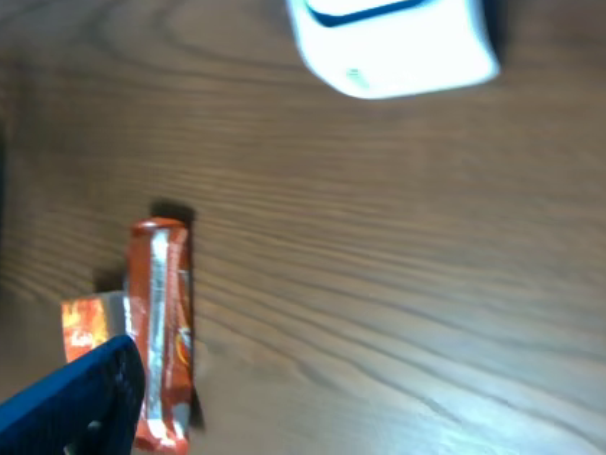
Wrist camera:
Measured from the fingertips, the red-orange snack packet at (159, 253) is 28.9cm away.
